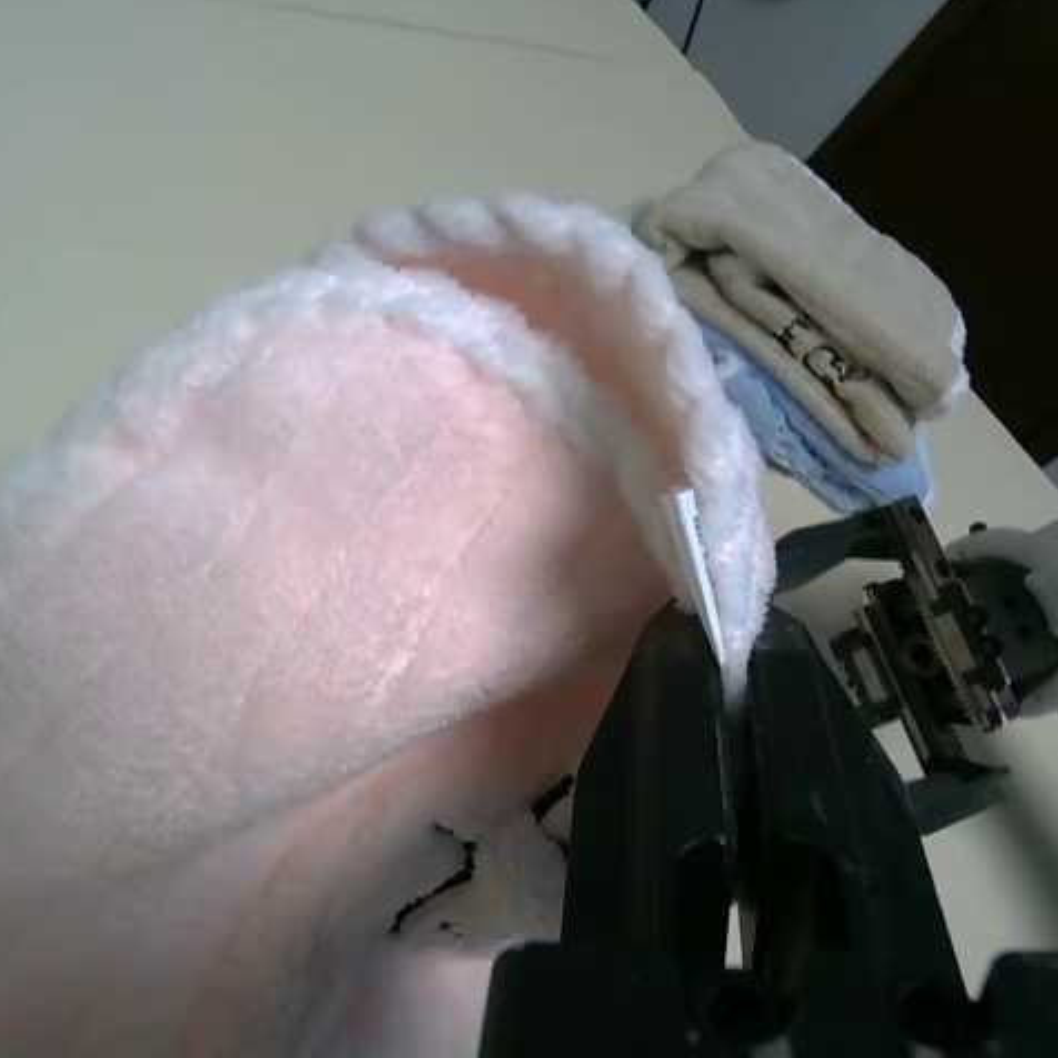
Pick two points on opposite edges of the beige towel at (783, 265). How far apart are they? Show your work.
True size ≈ 16.1 cm
Edges: (690, 182), (945, 411)
Apparent size = sqrt((945 - 690)^2 + (411 - 182)^2) = 343 px
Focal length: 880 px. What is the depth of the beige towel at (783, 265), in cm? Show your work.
Distance = focal length * true size / apparent size = 880 * 16.1 / 343 = 41.3 cm
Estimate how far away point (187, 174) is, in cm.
31.7
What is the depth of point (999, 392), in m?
2.178
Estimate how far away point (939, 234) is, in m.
2.090
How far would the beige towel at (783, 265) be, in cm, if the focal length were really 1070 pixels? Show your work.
Distance = focal length * true size / apparent size = 1070 * 16.1 / 343 = 50.2 cm
